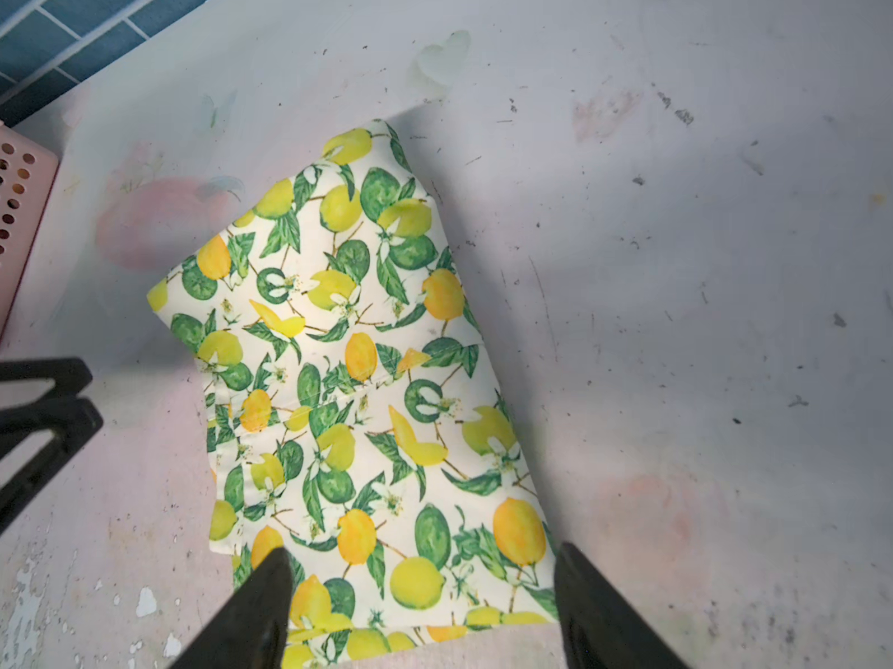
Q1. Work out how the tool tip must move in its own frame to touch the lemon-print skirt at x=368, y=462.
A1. left: 2.0 centimetres, down: 3.2 centimetres and forward: 6.9 centimetres

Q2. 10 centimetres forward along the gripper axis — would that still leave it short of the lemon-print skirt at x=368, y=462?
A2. no

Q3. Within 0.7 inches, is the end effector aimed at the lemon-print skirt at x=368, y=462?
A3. no

